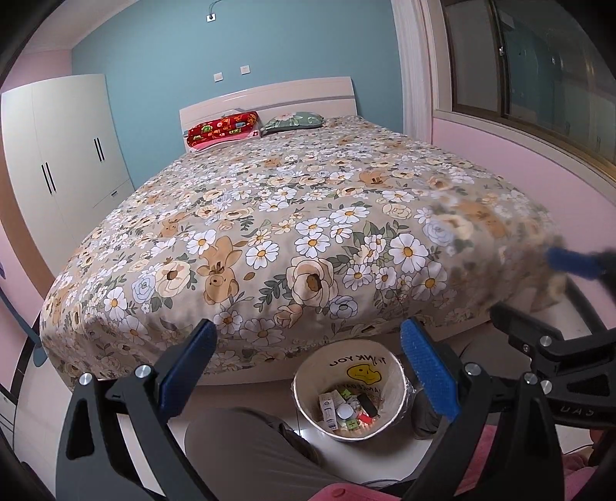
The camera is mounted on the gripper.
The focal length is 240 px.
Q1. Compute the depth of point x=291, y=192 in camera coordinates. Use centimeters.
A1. Approximately 65.8 cm

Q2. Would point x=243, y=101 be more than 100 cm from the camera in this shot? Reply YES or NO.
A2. YES

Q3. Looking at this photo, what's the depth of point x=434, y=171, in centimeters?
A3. Approximately 69.0 cm

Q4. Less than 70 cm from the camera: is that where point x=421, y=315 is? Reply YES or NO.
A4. YES

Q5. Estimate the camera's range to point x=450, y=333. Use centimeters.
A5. Approximately 70.3 cm

